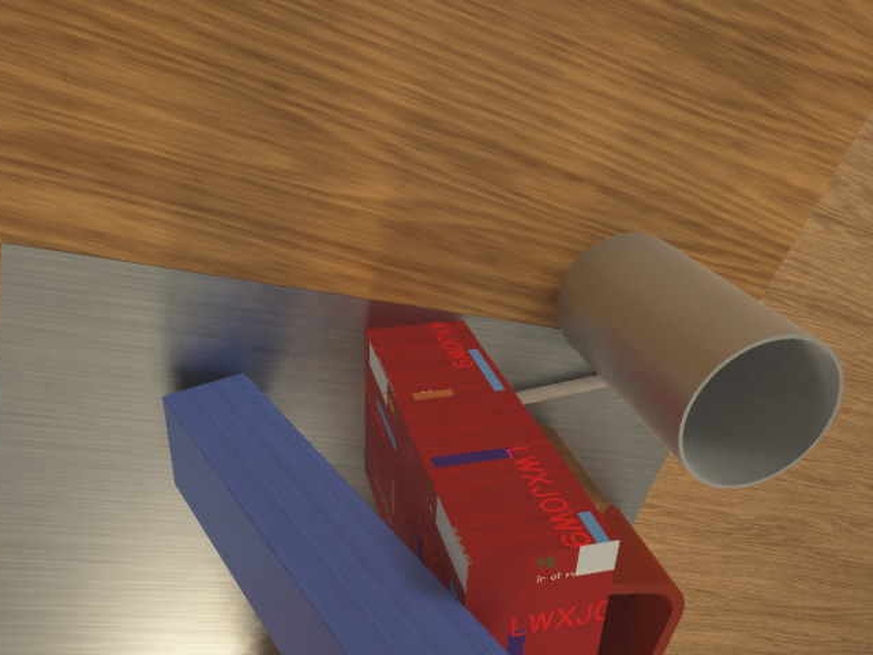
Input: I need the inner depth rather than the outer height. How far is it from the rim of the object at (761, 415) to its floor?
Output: about 11.6 cm
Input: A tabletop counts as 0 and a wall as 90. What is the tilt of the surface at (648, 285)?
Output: about 90°
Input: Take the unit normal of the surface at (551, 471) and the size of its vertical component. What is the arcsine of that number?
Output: about 0°
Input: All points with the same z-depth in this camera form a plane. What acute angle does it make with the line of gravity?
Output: about 58°
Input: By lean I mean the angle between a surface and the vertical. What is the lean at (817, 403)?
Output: about 0°
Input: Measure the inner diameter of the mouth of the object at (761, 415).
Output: about 7.2 cm
